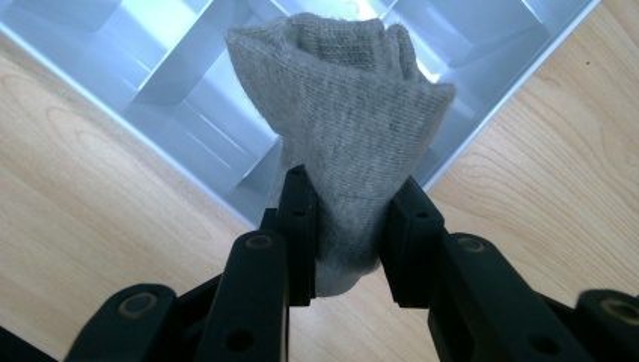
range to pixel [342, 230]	85 millimetres
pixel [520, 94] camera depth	218 millimetres
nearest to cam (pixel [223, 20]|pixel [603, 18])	pixel [223, 20]
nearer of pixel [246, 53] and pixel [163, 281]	pixel [246, 53]
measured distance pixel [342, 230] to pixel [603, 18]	251 millimetres
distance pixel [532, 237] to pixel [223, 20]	248 millimetres
